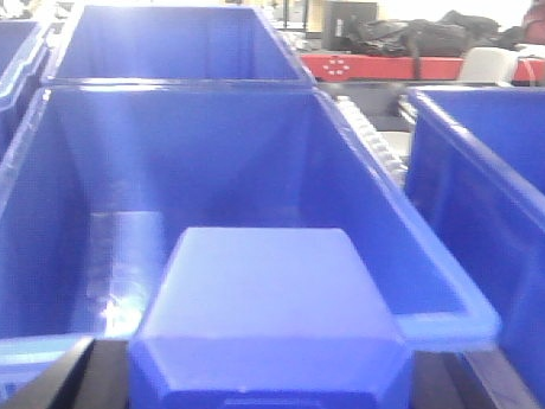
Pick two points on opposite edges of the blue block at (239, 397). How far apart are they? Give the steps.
Actual size ≈ 4.1 cm
Endpoints: (131, 396), (408, 399)
Apparent size = √((408 − 131)² + (399 − 396)²) = 277 px
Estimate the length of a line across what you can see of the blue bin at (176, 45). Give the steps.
Actual size ≈ 32.9 cm
Endpoints: (58, 45), (287, 46)
Apparent size = √((287 − 58)² + (46 − 45)²) = 229 px
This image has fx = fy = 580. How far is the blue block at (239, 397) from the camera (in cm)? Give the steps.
Depth = focal length × actual size / apparent size = 580 × 4.1 / 277 = 8.6 cm
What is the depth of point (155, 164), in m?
0.74
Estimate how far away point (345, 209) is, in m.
0.60
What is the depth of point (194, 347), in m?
0.08
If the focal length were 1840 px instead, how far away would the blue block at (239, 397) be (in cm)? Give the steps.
Depth = focal length × actual size / apparent size = 1840 × 4.1 / 277 = 27.2 cm
